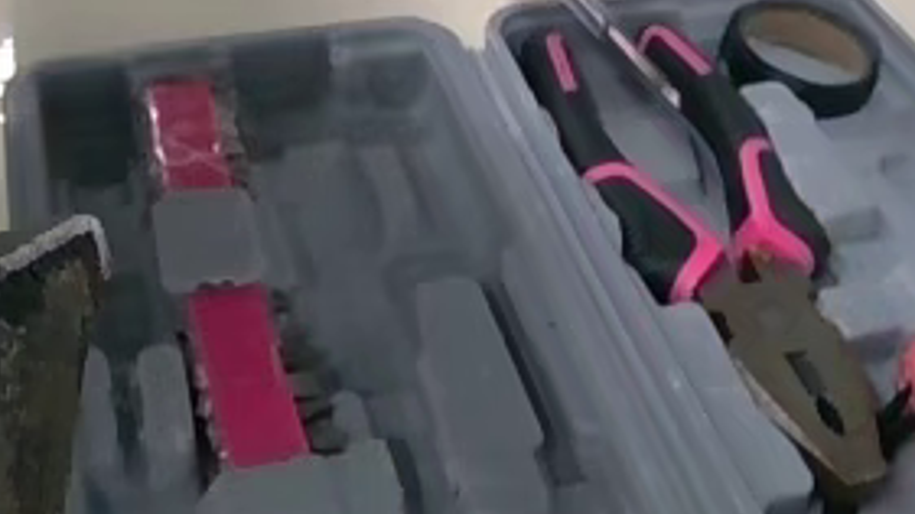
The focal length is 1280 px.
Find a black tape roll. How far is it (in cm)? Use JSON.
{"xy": [812, 50], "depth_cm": 35.9}
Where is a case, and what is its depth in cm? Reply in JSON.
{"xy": [551, 502], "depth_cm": 24.3}
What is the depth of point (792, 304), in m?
0.279
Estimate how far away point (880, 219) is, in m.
0.312
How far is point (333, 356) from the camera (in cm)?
27.2
